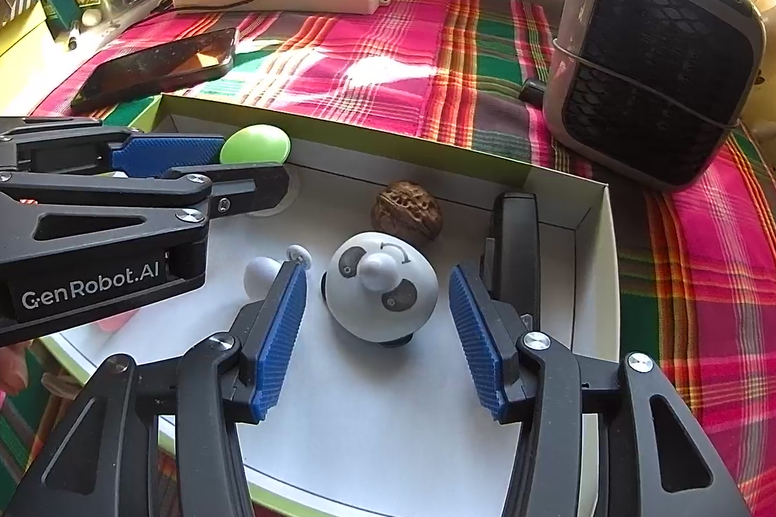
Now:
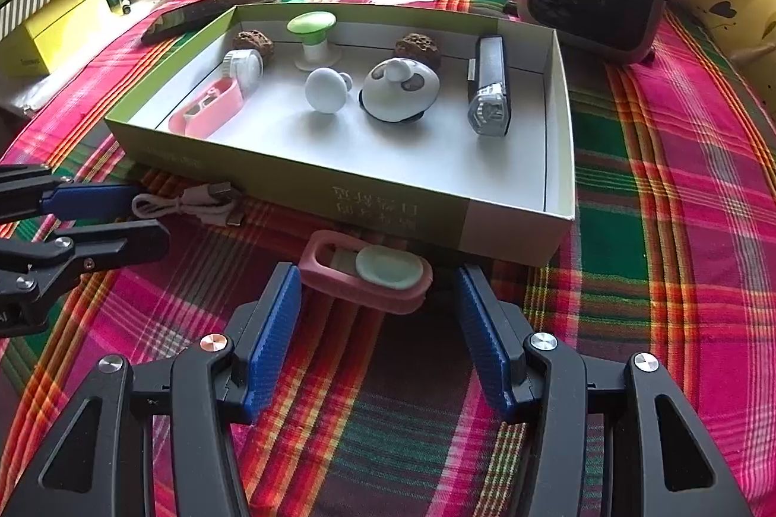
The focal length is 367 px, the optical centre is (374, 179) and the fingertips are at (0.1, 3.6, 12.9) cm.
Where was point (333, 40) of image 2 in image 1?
[290, 160]
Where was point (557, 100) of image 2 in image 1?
[599, 298]
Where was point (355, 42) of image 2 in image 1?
[320, 166]
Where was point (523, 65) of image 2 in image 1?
[552, 219]
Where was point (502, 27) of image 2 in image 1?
[534, 178]
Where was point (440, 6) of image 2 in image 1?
[439, 90]
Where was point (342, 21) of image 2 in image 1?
[303, 136]
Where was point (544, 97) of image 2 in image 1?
[575, 273]
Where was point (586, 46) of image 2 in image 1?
[628, 174]
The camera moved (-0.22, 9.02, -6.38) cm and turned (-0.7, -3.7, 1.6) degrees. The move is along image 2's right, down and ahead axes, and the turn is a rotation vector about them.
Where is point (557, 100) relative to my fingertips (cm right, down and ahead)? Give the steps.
In image 1: (599, 298)
Lens distortion: too large to triangulate
Estimated depth: about 16.8 cm
Right of the camera: about 9.4 cm
Down from the camera: about -4.1 cm
From the fingertips = (right, down, depth) - fingertips = (9.4, -4.1, 16.8) - (0.1, 3.6, 12.9) = (9.3, -7.7, 3.9) cm
Would the fingertips close on that exact spot? no
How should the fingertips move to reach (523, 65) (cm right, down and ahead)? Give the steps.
In image 1: (552, 219)
Lens distortion: too large to triangulate
Estimated depth: about 21.9 cm
Right of the camera: about 9.8 cm
Down from the camera: about -7.5 cm
From the fingertips = (right, down, depth) - fingertips = (9.8, -7.5, 21.9) - (0.1, 3.6, 12.9) = (9.7, -11.1, 9.0) cm
Would the fingertips close on that exact spot? no
